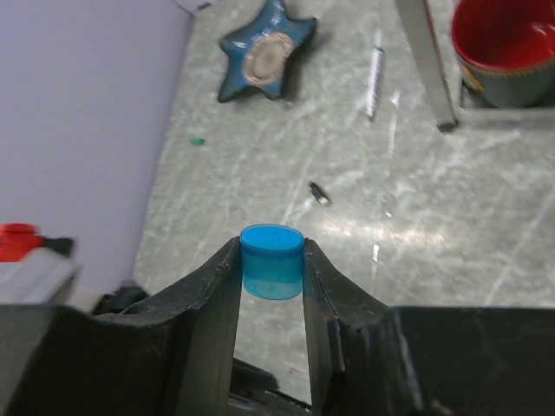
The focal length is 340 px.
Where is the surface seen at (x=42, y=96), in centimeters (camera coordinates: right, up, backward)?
(-42.1, 19.2, -58.8)

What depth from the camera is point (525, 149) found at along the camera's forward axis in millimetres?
366

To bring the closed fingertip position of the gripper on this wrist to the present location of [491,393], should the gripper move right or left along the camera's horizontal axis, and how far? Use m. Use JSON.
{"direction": "right", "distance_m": 0.023}

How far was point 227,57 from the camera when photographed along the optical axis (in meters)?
0.632

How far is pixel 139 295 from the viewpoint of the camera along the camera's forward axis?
0.745 ft

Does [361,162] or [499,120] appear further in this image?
[361,162]

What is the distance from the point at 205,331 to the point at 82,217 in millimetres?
684

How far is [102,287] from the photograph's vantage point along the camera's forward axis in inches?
27.06

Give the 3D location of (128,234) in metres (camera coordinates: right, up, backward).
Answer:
(-0.333, -0.059, -0.727)

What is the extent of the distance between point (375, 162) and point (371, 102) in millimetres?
89

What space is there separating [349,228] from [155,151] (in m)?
0.514

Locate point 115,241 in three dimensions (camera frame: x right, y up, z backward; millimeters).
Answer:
(-350, -72, -705)

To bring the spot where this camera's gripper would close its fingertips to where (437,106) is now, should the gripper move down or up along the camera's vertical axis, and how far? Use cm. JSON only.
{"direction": "up", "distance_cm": 12.9}

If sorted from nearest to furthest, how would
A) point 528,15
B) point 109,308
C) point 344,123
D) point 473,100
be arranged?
point 109,308, point 528,15, point 473,100, point 344,123

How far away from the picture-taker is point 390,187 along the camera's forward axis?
44.1 cm

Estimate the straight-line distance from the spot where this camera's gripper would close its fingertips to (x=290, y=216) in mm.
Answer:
369

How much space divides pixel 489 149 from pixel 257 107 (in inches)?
14.92

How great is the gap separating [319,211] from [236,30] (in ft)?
1.281

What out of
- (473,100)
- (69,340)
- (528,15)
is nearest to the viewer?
(69,340)

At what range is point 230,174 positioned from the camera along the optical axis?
61.0cm

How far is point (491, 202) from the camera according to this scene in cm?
37.3

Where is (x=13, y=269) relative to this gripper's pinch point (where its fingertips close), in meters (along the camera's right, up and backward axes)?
(-0.130, -0.013, -0.020)

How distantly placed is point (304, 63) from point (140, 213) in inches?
18.40

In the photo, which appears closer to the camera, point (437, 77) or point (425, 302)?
point (437, 77)

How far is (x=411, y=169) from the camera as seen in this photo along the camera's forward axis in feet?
1.413

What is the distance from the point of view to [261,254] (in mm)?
137

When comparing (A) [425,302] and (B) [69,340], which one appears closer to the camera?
(B) [69,340]
